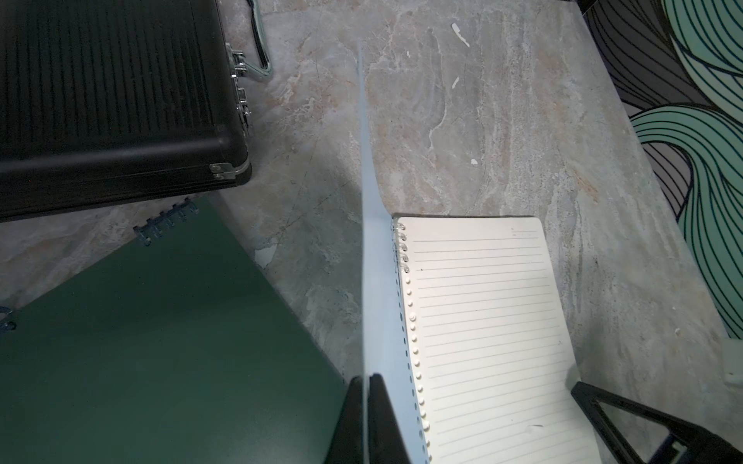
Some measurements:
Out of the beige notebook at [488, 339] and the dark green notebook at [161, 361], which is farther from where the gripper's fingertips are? The beige notebook
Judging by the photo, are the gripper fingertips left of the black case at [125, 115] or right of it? Right
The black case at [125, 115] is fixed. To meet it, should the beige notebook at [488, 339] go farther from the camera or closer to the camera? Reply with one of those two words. Closer
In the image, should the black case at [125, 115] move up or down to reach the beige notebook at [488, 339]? Down
